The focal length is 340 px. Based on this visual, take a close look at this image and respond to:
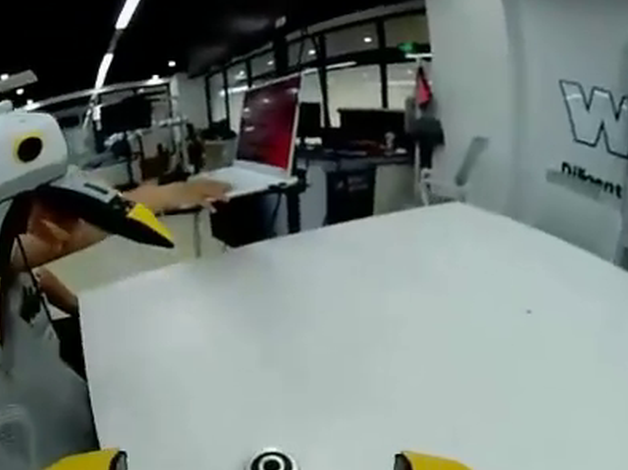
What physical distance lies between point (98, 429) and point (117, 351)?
0.415ft

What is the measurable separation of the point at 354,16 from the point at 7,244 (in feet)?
13.253

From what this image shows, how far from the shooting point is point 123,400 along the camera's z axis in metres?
0.267

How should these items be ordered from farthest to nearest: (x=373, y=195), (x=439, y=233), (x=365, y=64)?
1. (x=365, y=64)
2. (x=373, y=195)
3. (x=439, y=233)

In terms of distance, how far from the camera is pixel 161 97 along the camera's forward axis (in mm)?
4685

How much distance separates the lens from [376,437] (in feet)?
0.830

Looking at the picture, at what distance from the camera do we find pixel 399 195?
2.503 m

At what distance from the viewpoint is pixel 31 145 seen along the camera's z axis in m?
0.188

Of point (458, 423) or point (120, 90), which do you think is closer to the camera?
point (458, 423)

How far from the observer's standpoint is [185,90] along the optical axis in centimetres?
481.7

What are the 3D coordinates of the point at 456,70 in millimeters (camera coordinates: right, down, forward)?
(1083, -1238, 2135)

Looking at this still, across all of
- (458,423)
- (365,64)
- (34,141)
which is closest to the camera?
(34,141)

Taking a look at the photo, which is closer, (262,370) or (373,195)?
(262,370)

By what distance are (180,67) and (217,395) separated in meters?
5.598

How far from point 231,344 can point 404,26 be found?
11.899 feet

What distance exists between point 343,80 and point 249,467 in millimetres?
4054

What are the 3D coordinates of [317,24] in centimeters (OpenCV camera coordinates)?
(15.4, -261.4, 359.0)

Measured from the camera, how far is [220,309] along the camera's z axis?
17.40 inches

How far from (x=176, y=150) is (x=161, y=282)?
12.910ft

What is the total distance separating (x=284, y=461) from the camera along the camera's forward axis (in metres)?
0.207

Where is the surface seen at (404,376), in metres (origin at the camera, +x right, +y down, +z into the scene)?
(0.101, 0.146, 0.329)

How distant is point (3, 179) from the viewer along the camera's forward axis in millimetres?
175

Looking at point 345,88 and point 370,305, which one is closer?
point 370,305
